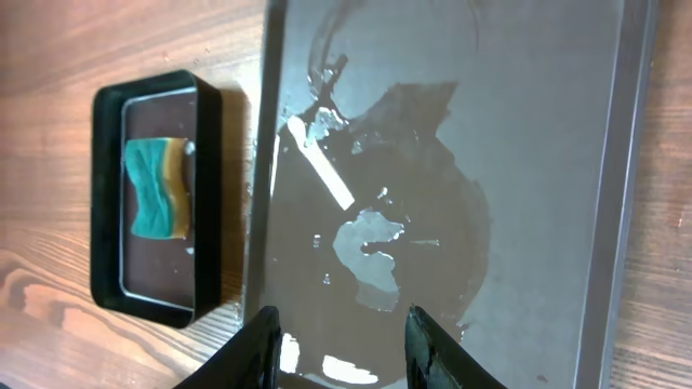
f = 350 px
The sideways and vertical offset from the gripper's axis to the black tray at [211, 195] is 0.142 m left and 0.085 m down.
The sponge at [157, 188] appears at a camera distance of 0.384 m.
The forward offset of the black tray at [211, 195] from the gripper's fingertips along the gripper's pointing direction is 0.266 m.
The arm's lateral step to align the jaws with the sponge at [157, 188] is 0.206 m left.
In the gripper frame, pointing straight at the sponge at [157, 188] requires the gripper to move down.
